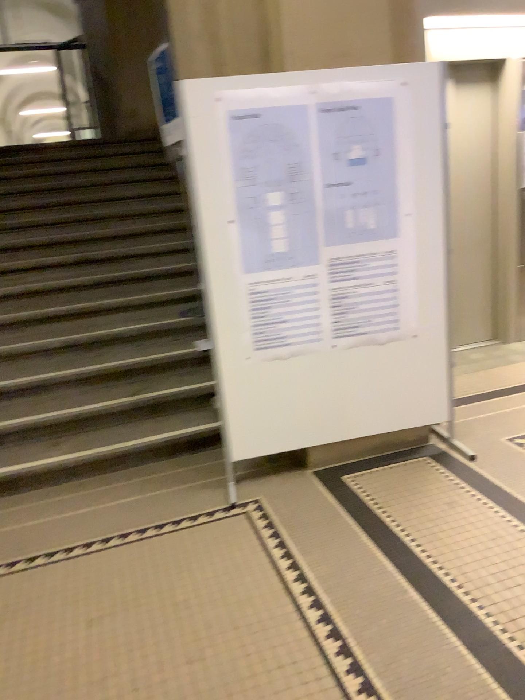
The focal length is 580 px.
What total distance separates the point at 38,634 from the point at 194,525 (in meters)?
0.79

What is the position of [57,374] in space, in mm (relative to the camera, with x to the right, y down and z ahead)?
(-1305, 207, 3736)

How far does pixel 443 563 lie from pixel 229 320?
1.38 meters

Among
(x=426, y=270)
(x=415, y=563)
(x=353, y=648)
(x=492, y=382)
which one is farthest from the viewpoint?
(x=492, y=382)

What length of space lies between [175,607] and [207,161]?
6.05 ft

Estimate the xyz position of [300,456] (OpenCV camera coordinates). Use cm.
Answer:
(21, 62, 316)

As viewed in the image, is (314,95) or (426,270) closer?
(314,95)

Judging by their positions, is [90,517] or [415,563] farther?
[90,517]

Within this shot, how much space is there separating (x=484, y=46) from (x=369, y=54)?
1992 millimetres

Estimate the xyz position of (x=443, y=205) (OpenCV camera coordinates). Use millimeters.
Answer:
(909, -686, 2920)

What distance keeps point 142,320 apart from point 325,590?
2.60 meters

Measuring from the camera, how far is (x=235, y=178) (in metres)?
2.66

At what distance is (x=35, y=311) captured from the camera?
425 centimetres

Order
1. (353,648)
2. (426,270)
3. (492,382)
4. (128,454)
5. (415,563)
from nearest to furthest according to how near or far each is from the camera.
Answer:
(353,648) → (415,563) → (426,270) → (128,454) → (492,382)

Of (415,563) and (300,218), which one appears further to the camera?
(300,218)

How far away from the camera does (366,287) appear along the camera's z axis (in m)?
2.90

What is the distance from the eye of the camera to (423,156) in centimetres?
281

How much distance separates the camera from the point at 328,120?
2676 mm

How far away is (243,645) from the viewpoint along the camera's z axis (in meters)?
1.91

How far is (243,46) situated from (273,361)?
59.4 inches

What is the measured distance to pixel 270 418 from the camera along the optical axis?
9.74 feet

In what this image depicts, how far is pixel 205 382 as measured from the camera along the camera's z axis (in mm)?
3643

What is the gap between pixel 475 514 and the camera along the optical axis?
249 centimetres
